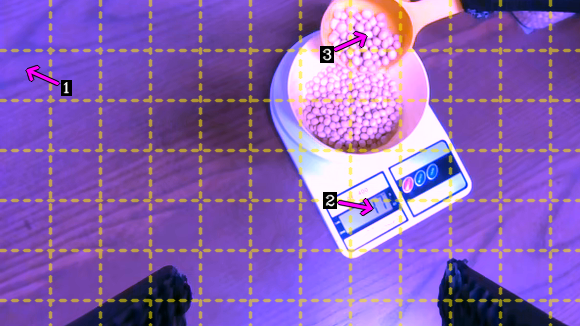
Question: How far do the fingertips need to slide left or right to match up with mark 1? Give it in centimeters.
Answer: 31 centimeters to the left

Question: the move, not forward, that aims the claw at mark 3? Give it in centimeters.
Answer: 4 centimeters to the right; 6 centimeters up

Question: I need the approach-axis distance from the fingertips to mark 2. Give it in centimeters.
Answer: 19 centimeters

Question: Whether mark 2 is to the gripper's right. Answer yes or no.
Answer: yes

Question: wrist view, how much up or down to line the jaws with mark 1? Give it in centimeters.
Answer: 2 centimeters up

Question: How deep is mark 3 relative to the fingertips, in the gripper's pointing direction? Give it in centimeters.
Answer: 18 centimeters

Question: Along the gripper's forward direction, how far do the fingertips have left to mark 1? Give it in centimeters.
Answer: 28 centimeters

